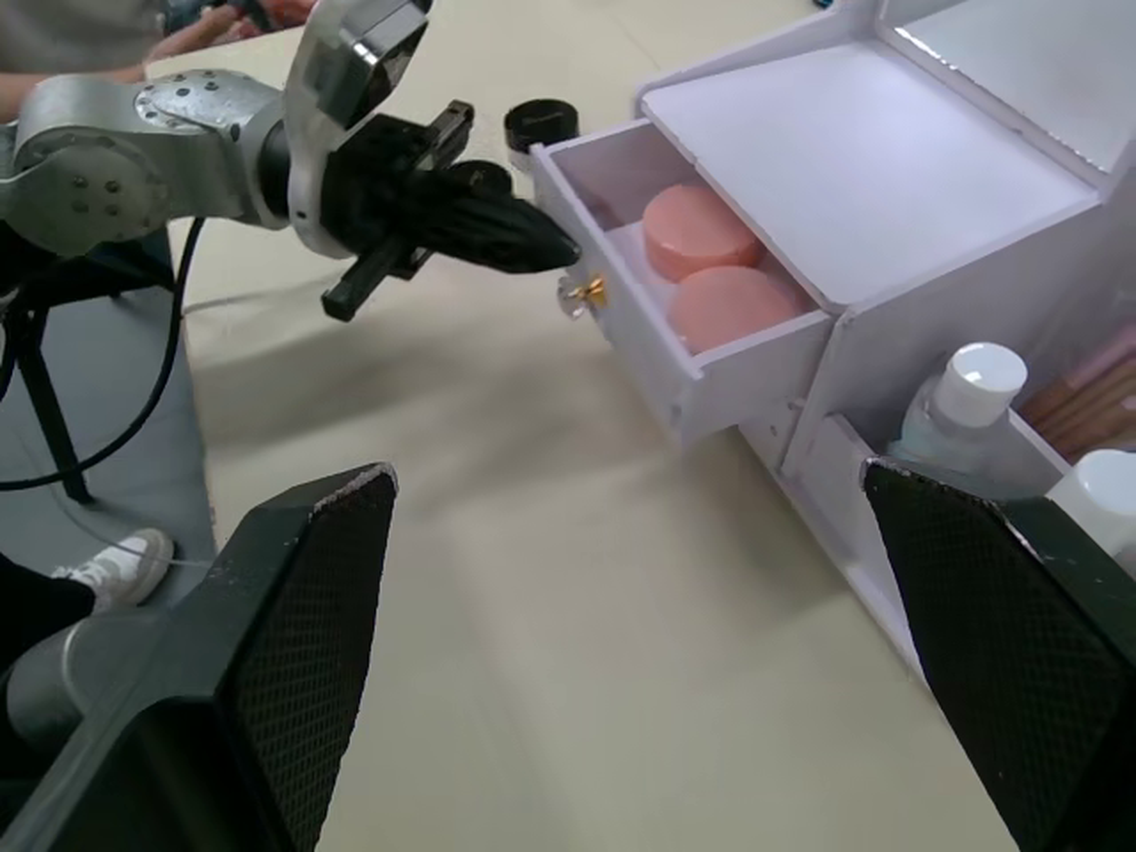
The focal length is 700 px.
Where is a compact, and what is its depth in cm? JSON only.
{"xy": [542, 125], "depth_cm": 46.9}
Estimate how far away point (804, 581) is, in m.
0.308
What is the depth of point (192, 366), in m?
0.388
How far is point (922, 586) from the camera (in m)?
0.087
